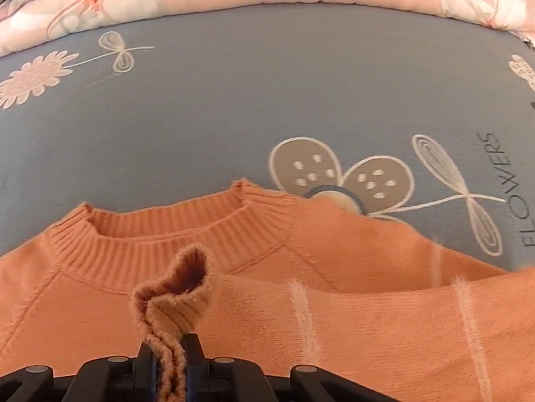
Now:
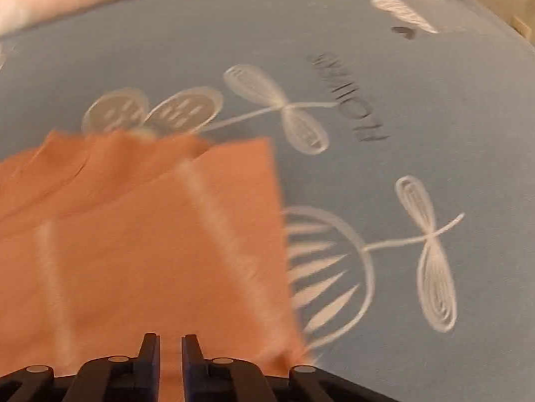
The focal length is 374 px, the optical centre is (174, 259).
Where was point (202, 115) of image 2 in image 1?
[398, 192]
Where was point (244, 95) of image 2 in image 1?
[432, 174]
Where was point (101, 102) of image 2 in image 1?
[285, 147]
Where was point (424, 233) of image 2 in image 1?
out of view
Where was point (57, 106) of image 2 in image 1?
[230, 138]
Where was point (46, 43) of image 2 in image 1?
[186, 45]
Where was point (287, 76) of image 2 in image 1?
[463, 156]
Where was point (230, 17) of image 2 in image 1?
[394, 62]
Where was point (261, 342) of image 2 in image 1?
out of view
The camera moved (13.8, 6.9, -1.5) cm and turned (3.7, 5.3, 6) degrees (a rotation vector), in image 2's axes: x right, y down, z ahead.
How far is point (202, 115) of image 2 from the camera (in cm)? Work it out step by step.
In image 1: (398, 192)
Lens distortion: too large to triangulate
Depth ≈ 31.4 cm
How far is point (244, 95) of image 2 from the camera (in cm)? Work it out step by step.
In image 1: (432, 174)
Lens distortion: too large to triangulate
Depth ≈ 31.8 cm
